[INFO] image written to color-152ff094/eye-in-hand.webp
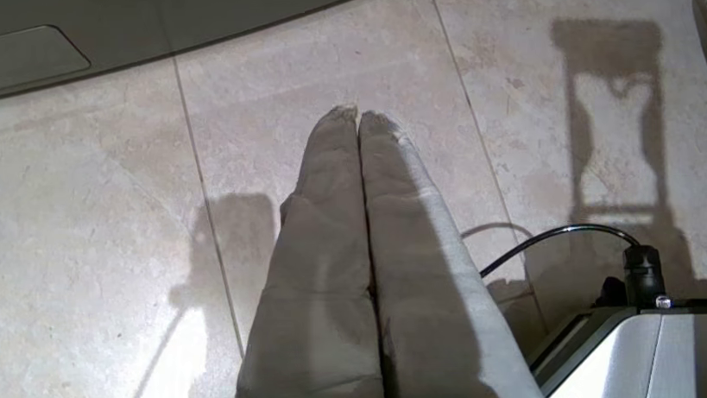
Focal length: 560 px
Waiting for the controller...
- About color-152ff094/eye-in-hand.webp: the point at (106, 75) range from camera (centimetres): 65.9
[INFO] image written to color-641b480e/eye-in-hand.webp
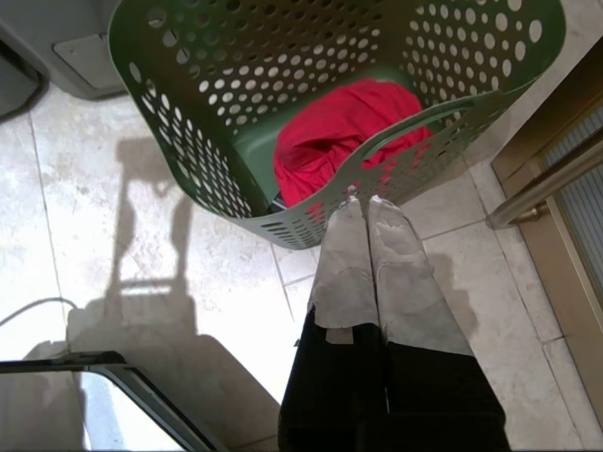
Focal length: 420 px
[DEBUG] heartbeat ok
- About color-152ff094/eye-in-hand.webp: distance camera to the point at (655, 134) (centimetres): 71.6
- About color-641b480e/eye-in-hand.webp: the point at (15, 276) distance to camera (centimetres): 67.9
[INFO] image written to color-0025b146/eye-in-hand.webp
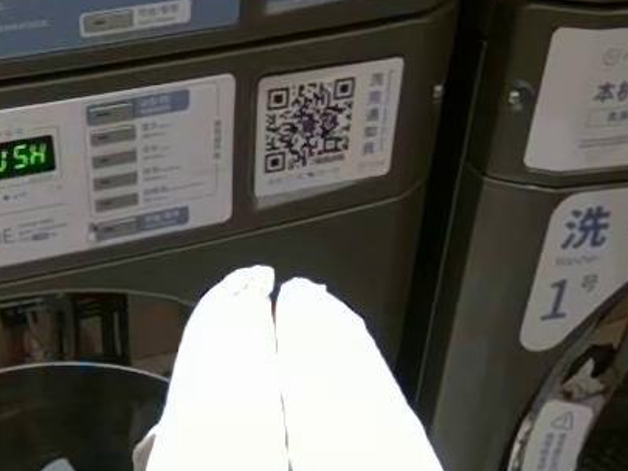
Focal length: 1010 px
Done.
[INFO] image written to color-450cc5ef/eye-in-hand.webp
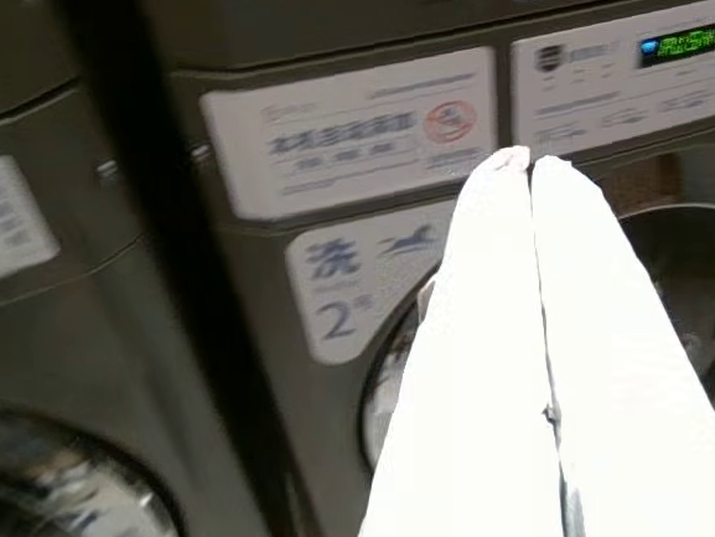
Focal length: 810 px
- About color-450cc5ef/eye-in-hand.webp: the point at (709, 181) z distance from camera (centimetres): 68.6
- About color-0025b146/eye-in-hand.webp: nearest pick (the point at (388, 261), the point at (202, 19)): point at (202, 19)
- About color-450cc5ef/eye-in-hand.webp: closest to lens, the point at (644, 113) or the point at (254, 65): point at (254, 65)
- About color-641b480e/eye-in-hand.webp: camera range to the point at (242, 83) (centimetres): 58.4
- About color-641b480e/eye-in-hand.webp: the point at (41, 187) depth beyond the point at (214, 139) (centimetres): 10.4
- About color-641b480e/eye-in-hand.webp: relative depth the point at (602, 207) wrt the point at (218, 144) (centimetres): -16.6
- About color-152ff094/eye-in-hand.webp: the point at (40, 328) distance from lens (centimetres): 61.7
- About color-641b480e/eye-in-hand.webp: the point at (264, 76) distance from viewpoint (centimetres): 59.6
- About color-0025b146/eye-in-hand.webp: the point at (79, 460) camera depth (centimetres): 76.6
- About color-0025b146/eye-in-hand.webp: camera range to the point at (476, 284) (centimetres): 83.3
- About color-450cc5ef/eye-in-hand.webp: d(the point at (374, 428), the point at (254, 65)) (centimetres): 41.6
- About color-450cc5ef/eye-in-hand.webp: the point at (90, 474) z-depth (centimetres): 73.6
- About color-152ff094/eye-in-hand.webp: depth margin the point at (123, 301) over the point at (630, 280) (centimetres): 16.7
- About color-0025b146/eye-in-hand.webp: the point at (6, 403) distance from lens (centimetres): 70.4
